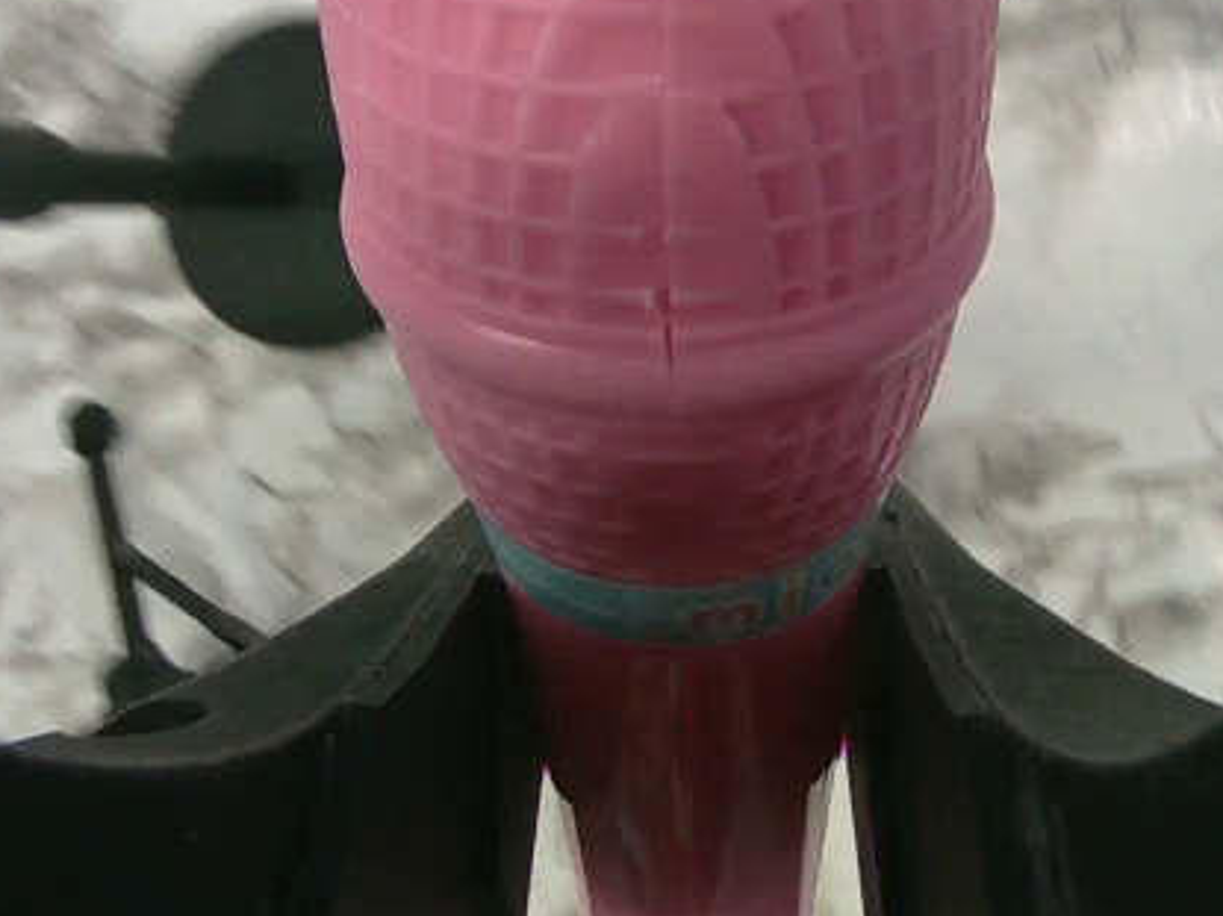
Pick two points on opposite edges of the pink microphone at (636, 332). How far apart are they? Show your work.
Actual span: about 3.5 cm
Edges: (393, 332), (947, 332)
Span in the image = 947 - 393 = 554 px
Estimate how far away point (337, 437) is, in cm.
39.0
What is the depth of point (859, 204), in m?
0.065
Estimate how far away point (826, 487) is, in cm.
8.0
